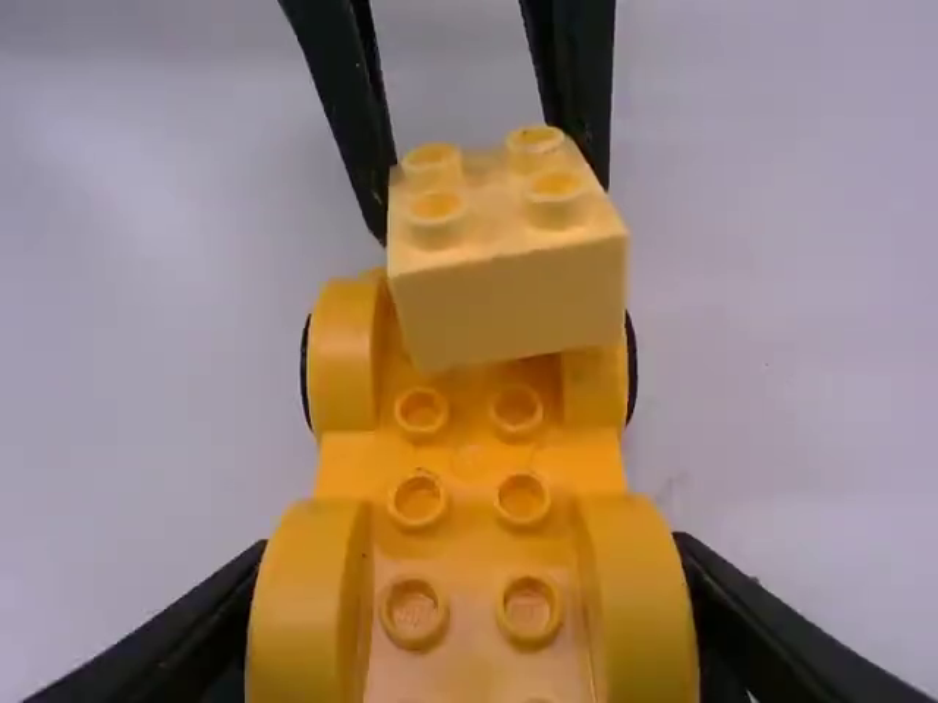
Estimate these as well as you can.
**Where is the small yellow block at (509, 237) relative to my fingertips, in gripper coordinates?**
right: 4 millimetres, up: 53 millimetres, forward: 7 millimetres

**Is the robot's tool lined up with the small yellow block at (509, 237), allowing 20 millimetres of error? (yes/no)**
no

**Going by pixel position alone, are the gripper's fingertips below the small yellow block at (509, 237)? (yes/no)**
yes

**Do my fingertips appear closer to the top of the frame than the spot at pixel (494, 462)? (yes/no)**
no

